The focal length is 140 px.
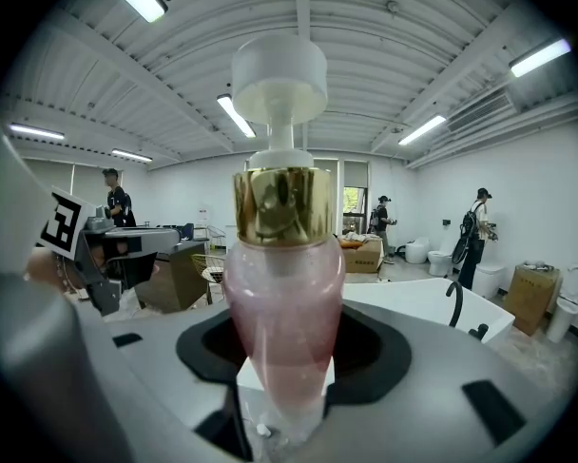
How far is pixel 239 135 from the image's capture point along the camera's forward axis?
2848mm

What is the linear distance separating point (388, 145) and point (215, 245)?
523.1 centimetres

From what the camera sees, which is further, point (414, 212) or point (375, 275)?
point (414, 212)

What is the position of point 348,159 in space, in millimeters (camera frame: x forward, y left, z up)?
(3328, -1529, 1882)

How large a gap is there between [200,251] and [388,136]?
357.6 cm

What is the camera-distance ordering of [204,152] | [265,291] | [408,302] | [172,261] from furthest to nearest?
[204,152] > [172,261] > [408,302] > [265,291]

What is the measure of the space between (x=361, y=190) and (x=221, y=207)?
12.641 feet

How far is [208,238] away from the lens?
356.4 cm

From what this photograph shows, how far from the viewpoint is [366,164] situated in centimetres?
333.2

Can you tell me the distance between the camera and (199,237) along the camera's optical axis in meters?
3.379

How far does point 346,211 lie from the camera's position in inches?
145.48

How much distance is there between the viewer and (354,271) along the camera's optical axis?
2438 millimetres

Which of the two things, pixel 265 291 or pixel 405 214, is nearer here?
pixel 265 291

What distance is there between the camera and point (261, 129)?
105.37 inches

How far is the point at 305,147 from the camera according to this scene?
3.155 m

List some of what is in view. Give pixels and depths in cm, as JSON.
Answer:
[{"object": "pink pump bottle", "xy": [281, 304], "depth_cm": 7.2}]

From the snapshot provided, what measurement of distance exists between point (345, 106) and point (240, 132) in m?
2.210

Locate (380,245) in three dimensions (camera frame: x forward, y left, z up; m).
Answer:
(2.264, -1.618, -0.255)
